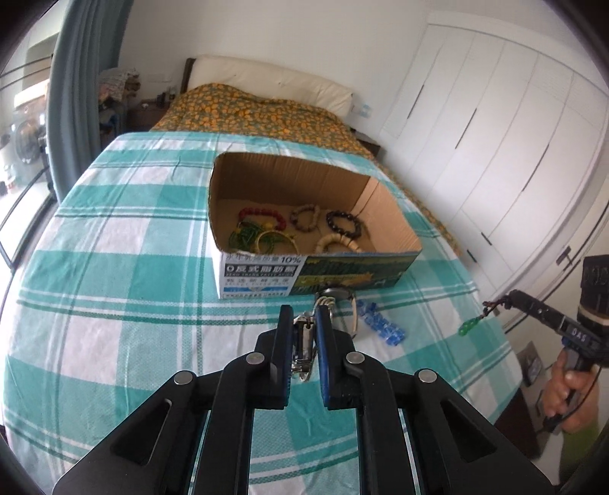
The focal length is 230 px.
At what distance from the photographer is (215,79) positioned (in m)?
1.594

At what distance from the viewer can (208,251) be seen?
0.990ft

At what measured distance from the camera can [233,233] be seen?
0.320 metres

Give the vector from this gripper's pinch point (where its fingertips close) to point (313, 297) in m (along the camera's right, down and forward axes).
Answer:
(0.015, 0.024, 0.172)

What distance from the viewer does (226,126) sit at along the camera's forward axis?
145.7 centimetres

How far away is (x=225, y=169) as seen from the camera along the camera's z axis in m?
0.338

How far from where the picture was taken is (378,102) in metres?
2.329

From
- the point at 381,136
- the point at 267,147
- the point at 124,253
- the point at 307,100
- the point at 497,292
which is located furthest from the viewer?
the point at 381,136

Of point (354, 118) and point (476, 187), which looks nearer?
point (476, 187)

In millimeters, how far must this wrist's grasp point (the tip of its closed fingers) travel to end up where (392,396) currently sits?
80

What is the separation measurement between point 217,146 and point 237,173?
0.891 feet

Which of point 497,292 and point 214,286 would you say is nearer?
point 214,286

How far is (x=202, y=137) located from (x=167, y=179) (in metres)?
0.257

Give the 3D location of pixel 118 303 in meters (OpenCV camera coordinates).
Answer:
(-0.209, 0.058, 0.204)

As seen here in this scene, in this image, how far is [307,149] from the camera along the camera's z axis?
2.300 feet

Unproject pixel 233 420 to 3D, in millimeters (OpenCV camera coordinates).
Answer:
(-18, 44, 49)

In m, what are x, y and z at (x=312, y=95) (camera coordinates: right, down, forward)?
(0.099, -1.573, 1.976)

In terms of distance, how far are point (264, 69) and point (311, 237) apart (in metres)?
2.141

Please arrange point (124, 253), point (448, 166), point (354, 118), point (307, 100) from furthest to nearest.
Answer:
point (354, 118), point (307, 100), point (448, 166), point (124, 253)

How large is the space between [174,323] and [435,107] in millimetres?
2725

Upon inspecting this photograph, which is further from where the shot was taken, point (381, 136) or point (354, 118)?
point (381, 136)

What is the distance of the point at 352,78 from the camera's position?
2040 mm

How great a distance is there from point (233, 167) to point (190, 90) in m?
2.089

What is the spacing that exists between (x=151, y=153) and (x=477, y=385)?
2.652ft

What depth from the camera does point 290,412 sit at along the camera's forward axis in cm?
19.1

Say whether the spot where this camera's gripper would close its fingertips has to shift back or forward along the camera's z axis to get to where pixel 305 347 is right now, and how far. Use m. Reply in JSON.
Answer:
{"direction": "back", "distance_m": 0.019}

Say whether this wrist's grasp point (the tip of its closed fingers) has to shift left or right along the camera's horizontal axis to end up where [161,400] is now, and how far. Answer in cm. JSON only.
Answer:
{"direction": "left", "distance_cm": 4.2}
